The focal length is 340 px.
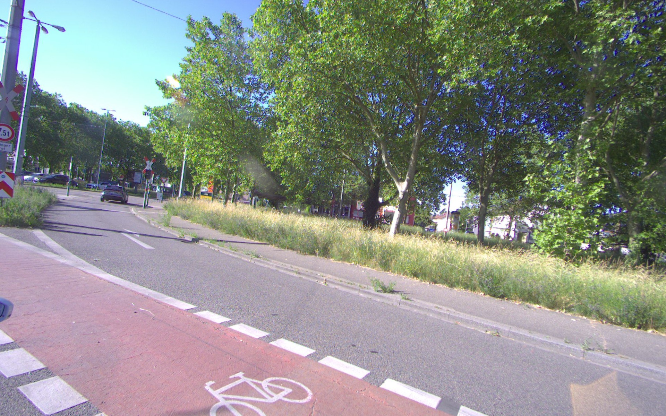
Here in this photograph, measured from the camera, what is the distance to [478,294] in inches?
317

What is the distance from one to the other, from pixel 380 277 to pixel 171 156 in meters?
41.7

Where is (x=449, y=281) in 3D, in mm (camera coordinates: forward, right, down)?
(8865, 2973, 1593)

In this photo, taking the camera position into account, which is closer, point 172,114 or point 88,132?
point 172,114

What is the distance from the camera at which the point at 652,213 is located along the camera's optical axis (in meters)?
14.7

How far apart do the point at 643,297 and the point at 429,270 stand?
420 cm

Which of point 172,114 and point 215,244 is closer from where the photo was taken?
point 215,244

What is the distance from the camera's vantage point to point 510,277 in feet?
25.6

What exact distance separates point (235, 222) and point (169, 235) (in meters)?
2.63

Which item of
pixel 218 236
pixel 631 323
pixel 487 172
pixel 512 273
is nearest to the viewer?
pixel 631 323

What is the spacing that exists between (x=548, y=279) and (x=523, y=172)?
21092 millimetres

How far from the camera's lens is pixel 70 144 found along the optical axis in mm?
68219

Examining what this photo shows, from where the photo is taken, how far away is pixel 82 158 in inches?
2682

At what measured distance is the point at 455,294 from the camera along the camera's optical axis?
26.0 ft

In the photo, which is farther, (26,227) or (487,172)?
(487,172)

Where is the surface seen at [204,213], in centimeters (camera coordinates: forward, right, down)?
(1943, -740, -21)

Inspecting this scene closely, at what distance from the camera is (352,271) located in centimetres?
952

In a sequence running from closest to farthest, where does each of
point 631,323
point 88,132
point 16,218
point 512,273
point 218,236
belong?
point 631,323 < point 512,273 < point 16,218 < point 218,236 < point 88,132

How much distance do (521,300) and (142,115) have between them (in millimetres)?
24530

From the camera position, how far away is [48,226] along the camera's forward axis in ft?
37.3

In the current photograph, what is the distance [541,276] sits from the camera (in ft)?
27.5

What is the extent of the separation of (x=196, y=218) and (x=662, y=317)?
19319 mm

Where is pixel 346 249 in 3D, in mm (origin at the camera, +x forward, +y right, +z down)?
(11457, 399, 1026)
